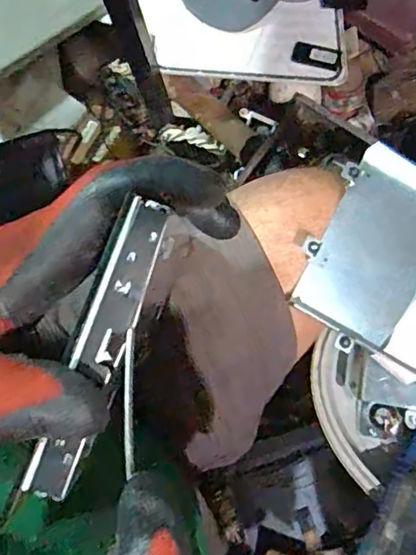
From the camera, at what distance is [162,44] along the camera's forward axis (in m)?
0.795

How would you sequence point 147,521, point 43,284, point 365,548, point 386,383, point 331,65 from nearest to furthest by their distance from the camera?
point 147,521, point 43,284, point 365,548, point 386,383, point 331,65

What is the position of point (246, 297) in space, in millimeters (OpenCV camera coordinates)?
(29, 14, 400)

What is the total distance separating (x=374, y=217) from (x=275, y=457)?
0.507 m

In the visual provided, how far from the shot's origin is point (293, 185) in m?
0.414

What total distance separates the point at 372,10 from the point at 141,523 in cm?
90.0

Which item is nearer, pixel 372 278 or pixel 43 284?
pixel 43 284

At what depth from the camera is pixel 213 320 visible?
15.88 inches

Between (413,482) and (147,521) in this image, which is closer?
(147,521)

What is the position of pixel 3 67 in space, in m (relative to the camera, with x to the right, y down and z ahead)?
(-0.292, -0.304, 0.784)

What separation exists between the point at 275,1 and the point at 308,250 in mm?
622

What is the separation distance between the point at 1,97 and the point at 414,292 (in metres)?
0.679

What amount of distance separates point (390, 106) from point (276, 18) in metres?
0.247

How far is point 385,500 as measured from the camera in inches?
16.23

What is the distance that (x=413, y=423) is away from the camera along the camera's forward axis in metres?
0.440

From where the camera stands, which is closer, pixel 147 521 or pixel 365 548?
pixel 147 521

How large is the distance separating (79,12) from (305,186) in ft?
1.846

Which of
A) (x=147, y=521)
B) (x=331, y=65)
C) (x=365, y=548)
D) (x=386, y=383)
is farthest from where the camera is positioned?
(x=331, y=65)

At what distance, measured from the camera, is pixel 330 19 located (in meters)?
0.825

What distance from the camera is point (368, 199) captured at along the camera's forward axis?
402 mm

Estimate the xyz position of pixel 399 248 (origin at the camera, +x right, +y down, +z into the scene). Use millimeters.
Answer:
(149, -23, 408)

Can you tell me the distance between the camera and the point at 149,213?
0.219 meters

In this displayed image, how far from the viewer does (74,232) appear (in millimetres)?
230
